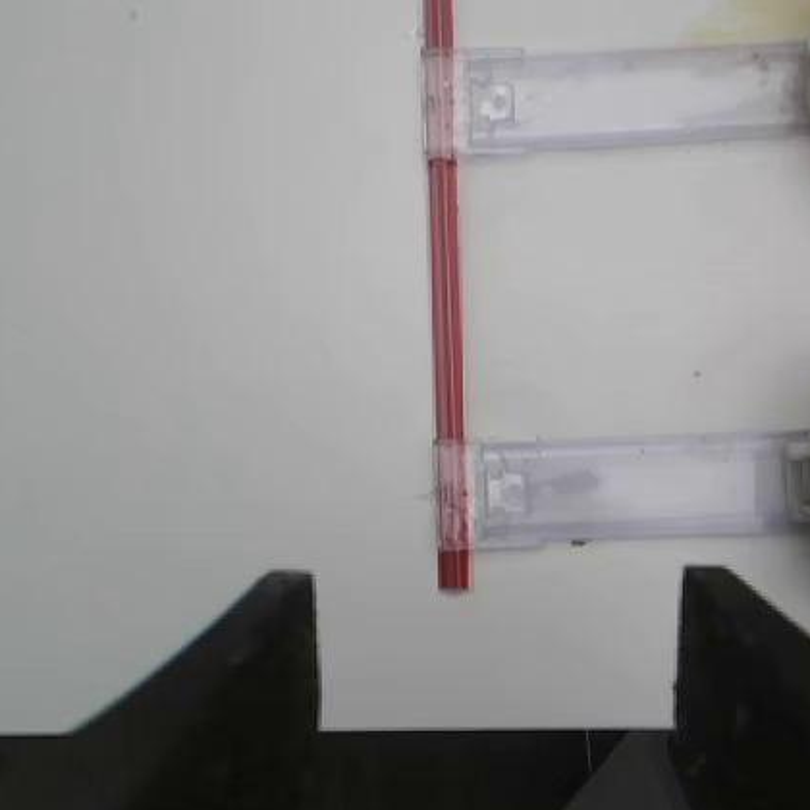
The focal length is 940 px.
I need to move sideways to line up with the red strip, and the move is 1.2 cm left.
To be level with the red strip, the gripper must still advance 18.6 cm.
